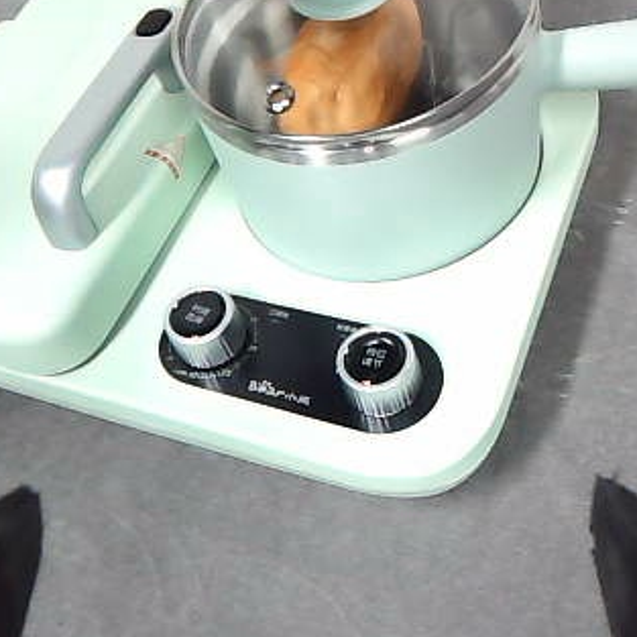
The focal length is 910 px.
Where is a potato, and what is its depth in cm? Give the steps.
Location: (351, 72)
Endpoints: (287, 61), (420, 61)
Apparent span = 420 − 287 = 133 px
Real span ≈ 6.0 cm
Distance from the camera = focal length × real span / apparent span = 910 × 6.0 / 133 = 41.1 cm
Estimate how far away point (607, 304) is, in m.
0.449
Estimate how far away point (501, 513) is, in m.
0.398
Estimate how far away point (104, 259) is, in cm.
42.3
